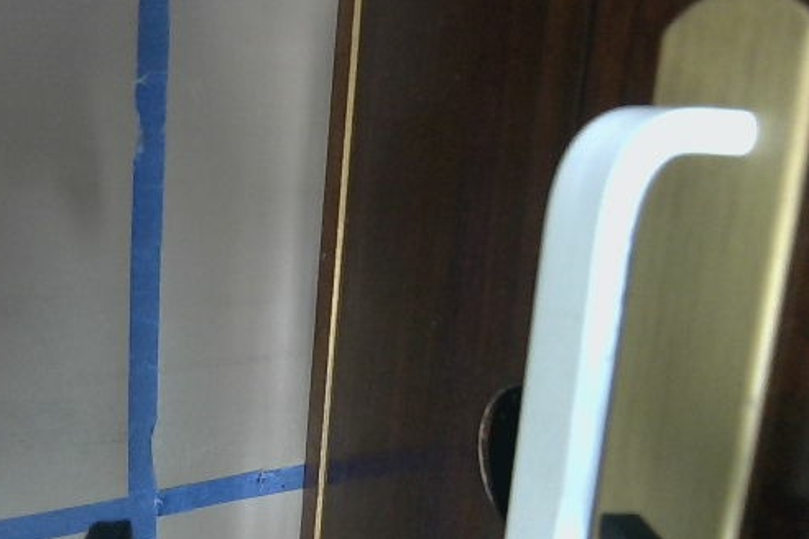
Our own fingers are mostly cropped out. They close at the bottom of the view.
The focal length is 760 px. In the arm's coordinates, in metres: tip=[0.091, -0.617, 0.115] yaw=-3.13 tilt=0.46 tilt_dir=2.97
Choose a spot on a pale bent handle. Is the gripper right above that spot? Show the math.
Pale bent handle: pixel (610, 166)
Going straight down, the gripper lands at: (187, 369)
Gap right in the picture: about 0.023 m
Gap up in the picture: about 0.078 m
Picture right, in the arm's axes = (cos(yaw), sin(yaw)) = (cos(-3.13), sin(-3.13)) = (-1.000, -0.012)
Picture up, in the arm's axes = (-sin(yaw), cos(yaw)) = (0.012, -1.000)
Move = gap right * picture right + gap up * picture up = 0.023 * (-1.000, -0.012) + 0.078 * (0.012, -1.000) = (-0.022, -0.078) m
Target = tip + move = (0.091, -0.617) + (-0.022, -0.078) = (0.069, -0.695) m
Distance to move = sqrt((-0.022)^2 + (-0.078)^2) = 0.081 m
Lined up (within 0.02 m)? 0.081 >= 0.02, so no
